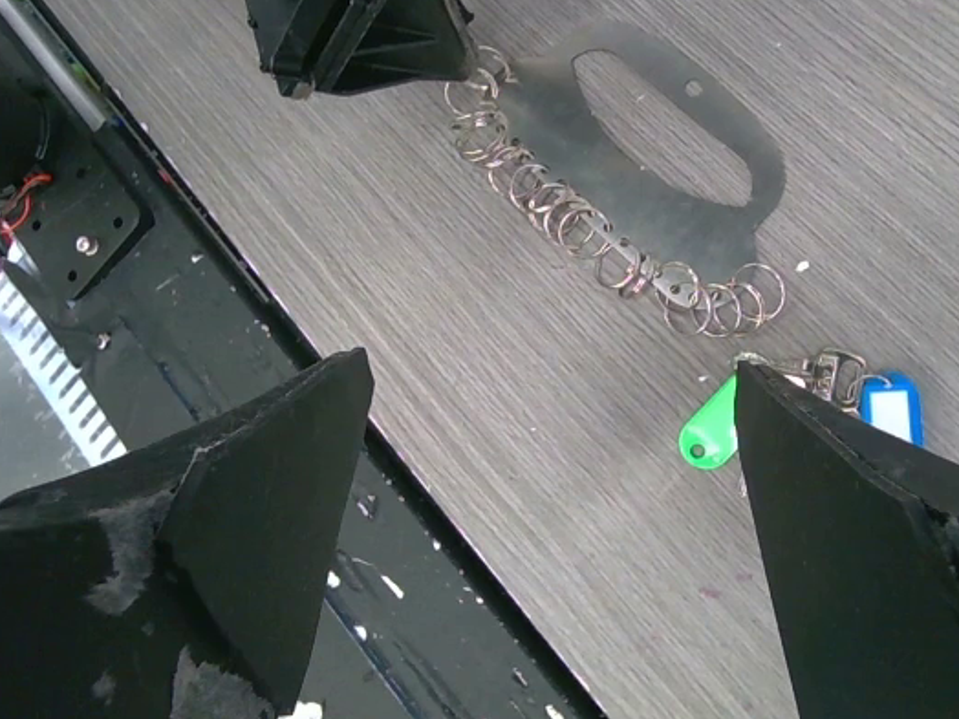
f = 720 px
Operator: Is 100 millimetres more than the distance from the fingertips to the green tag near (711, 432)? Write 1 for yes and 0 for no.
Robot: 0
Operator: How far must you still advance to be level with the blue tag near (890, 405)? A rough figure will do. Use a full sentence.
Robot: Along where the gripper points, the separation between its tips and the blue tag near (890, 405) is 59 millimetres.
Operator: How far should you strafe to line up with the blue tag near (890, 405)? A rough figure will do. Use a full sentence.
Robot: With respect to the gripper tips, the lateral displacement of the blue tag near (890, 405) is 127 millimetres right.
